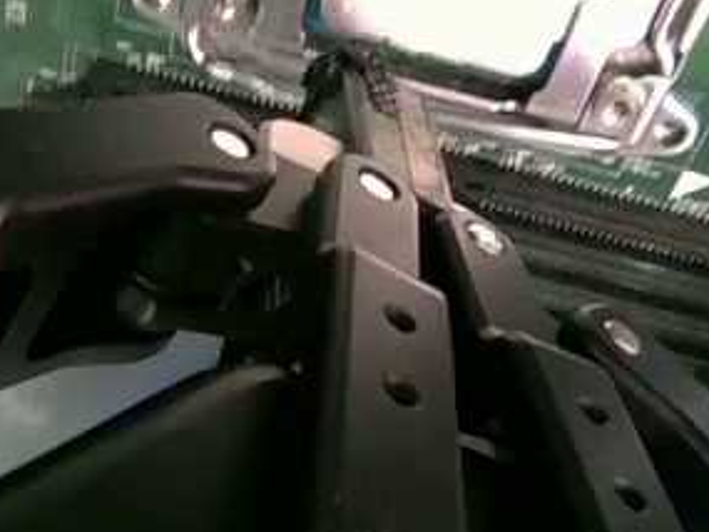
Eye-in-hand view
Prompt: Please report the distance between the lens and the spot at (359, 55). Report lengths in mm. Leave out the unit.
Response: 159

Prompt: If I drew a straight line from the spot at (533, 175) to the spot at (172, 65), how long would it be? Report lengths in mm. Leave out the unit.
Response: 71

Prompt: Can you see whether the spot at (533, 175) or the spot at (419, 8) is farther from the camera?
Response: spot at (533, 175)

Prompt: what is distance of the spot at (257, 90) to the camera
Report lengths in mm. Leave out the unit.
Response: 179

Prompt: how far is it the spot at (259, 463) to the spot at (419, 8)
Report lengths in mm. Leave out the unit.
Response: 100

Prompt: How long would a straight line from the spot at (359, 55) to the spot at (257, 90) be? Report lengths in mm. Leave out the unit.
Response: 27

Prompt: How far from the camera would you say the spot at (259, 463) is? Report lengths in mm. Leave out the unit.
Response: 80

